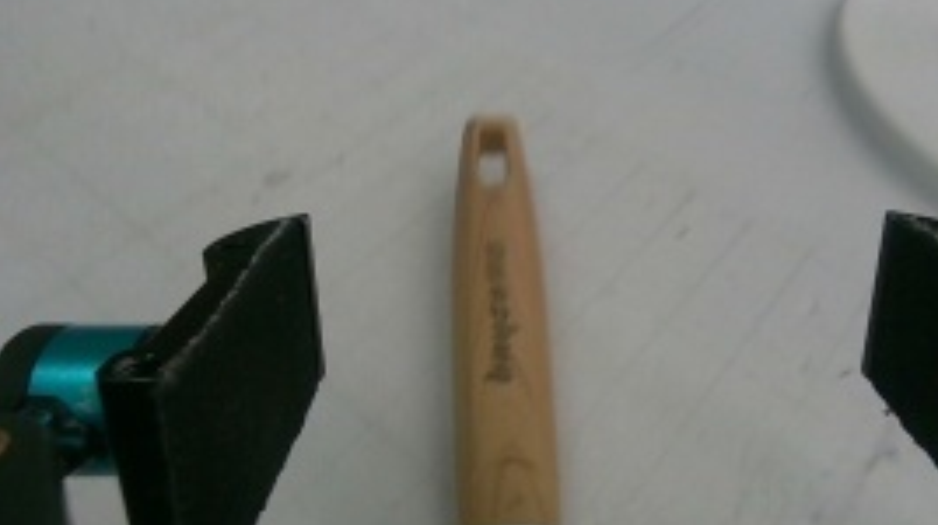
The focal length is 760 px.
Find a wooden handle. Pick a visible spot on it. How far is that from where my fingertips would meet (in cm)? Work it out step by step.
Where the fingertips would meet: at (574, 274), depth ≈ 11.2 cm
Wooden handle: at (502, 341), depth ≈ 17.4 cm
Ahead = object depth - fingertip depth = 17.4 - 11.2 = 6.2 cm
Right of the fingertips ≈ -1.1 cm
Down from the fingertips ≈ 1.9 cm
Distance = √(ahead² + right² + down²) = √(6.2² + (-1.1)² + 1.9²) = 6.6 cm
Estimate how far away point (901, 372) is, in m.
0.094
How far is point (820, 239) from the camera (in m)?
0.225
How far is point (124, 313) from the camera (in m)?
0.204
